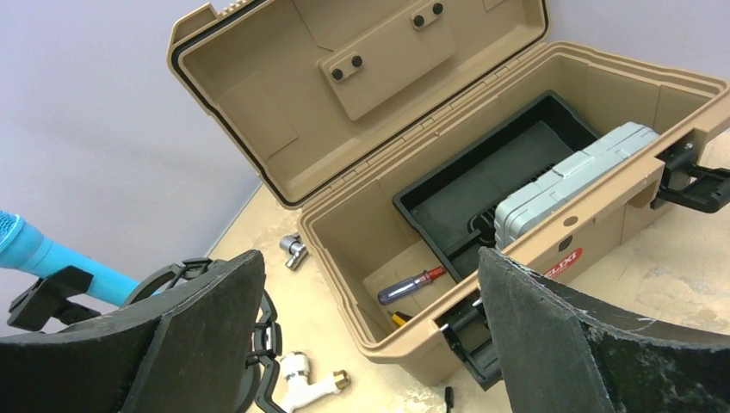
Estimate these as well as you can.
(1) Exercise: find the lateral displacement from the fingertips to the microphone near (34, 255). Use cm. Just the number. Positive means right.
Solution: -31.3
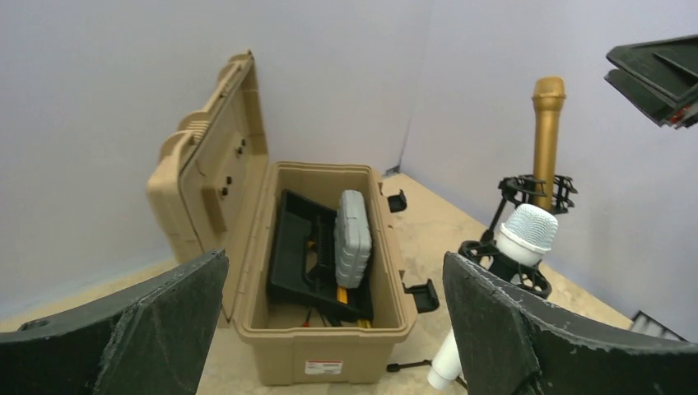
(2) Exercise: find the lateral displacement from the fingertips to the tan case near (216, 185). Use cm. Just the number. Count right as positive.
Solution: -17.8
